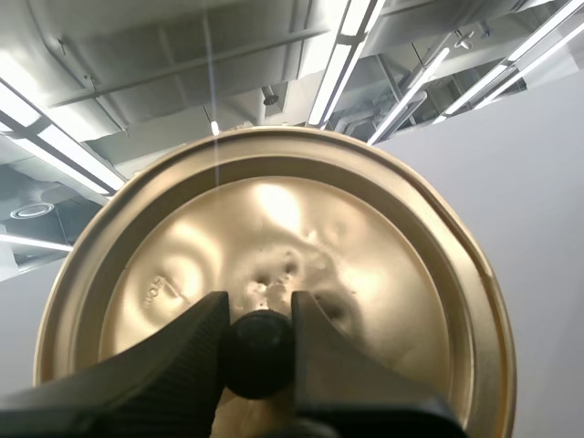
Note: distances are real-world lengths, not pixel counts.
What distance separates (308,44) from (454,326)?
1951 millimetres

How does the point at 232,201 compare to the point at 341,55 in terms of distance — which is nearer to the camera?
the point at 232,201

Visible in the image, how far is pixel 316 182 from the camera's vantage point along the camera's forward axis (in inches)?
5.78

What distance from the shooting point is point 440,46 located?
258.4 centimetres

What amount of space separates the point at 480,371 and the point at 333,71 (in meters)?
1.62

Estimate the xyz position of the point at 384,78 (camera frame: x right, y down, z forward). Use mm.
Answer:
(722, -1119, 2914)

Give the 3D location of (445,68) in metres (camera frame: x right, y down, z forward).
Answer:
(1.180, -1.151, 2.799)

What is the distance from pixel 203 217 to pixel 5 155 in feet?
7.97

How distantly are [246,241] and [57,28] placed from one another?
1667mm

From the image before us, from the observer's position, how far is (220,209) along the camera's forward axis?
145 mm

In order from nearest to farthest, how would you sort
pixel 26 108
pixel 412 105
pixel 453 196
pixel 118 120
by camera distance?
pixel 453 196
pixel 26 108
pixel 118 120
pixel 412 105

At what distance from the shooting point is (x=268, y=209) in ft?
0.47

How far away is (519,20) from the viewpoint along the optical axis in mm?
2689

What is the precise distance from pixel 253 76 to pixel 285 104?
691mm

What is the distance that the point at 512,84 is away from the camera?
9.532 ft

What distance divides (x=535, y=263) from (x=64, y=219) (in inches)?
109.30

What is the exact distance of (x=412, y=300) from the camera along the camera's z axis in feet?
0.44

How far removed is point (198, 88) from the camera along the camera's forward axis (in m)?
1.92

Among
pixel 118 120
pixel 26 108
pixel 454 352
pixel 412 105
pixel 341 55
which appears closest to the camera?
pixel 454 352

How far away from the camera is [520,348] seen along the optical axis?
0.50 meters

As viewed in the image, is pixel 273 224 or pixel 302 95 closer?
pixel 273 224

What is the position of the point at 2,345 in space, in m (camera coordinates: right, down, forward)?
(-0.437, 0.195, 0.525)

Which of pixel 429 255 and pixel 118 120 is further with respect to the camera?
pixel 118 120
